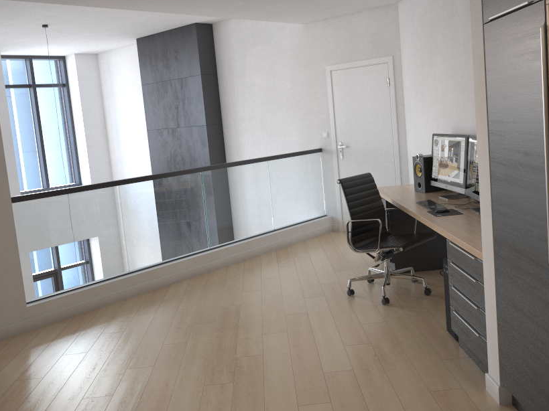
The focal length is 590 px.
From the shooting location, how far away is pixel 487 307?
309 centimetres

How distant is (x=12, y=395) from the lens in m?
3.73

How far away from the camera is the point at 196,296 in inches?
215

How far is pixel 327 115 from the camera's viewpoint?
24.8 feet

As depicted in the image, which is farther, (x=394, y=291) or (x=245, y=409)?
(x=394, y=291)

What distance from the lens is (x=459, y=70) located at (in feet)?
15.9

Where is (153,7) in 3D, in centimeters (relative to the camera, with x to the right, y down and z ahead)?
(-117, -191, 569)

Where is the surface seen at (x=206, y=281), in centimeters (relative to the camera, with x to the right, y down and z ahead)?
(-67, 75, 593)

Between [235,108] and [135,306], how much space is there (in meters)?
4.15

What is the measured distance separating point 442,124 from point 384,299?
5.91ft

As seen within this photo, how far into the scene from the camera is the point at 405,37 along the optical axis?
6.44 m

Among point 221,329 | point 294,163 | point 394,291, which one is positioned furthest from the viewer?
point 294,163

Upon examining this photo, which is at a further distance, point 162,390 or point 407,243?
point 407,243

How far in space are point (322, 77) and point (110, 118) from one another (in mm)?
5033

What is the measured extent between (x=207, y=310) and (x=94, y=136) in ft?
22.7

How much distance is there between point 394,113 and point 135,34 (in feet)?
14.6

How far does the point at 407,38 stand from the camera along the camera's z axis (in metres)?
6.33

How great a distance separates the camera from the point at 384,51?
6.83 metres

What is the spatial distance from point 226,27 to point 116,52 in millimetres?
2907

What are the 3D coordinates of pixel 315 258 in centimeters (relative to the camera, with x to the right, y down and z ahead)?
(44, 57, 643)

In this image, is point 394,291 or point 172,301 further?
point 172,301

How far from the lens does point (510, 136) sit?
102 inches

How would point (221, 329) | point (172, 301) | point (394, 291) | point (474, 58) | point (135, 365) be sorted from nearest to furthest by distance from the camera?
1. point (474, 58)
2. point (135, 365)
3. point (221, 329)
4. point (394, 291)
5. point (172, 301)
